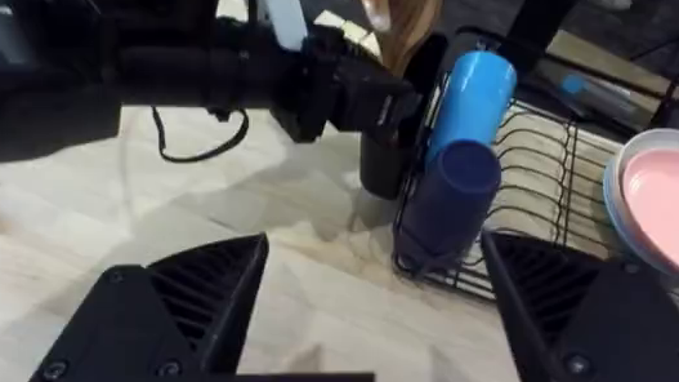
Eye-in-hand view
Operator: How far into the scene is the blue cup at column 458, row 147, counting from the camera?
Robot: 36.8 cm
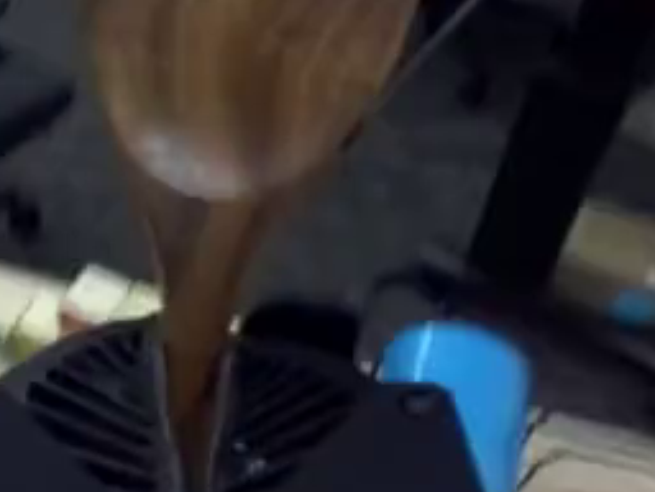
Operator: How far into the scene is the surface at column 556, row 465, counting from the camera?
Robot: 54.7 cm
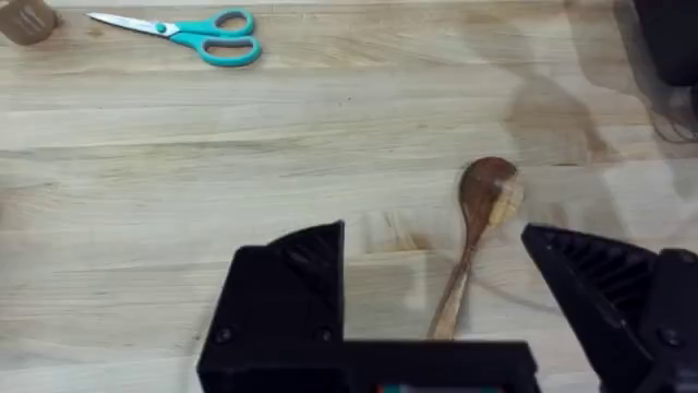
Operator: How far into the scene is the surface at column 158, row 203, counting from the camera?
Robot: 43.2 cm
